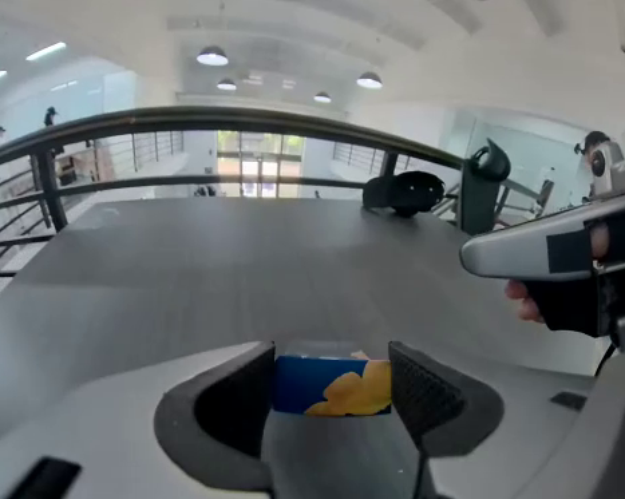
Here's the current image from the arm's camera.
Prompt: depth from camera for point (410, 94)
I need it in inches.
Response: 151.5

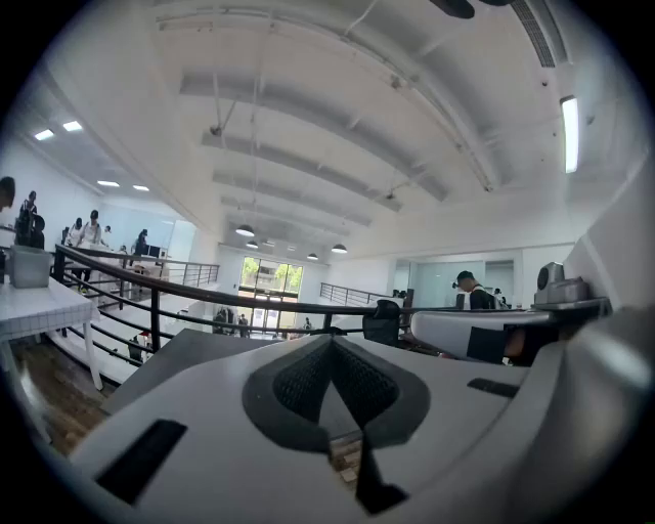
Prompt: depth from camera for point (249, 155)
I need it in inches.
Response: 111.9

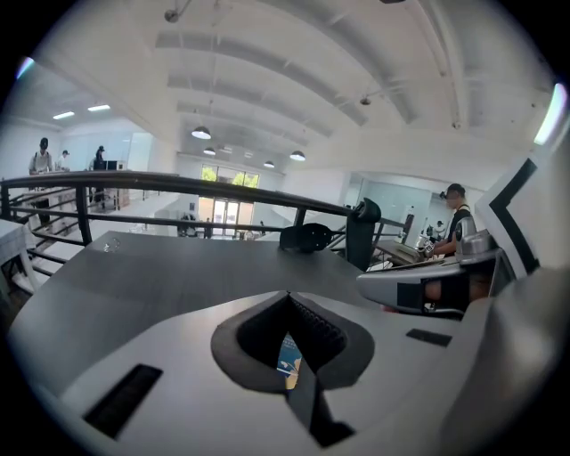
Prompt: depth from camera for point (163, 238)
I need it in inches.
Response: 18.7

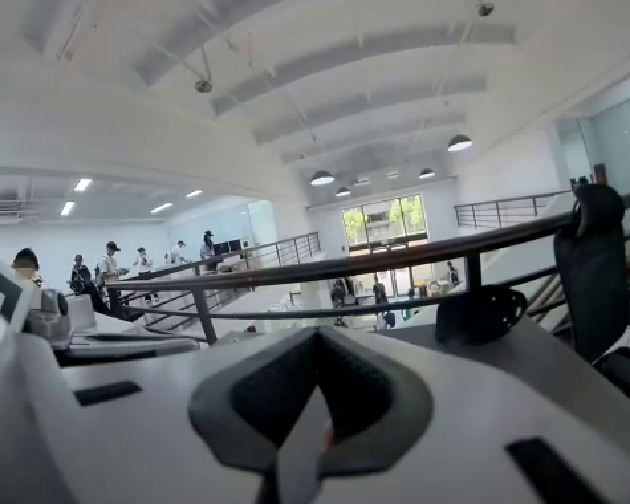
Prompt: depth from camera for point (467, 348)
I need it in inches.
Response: 18.7

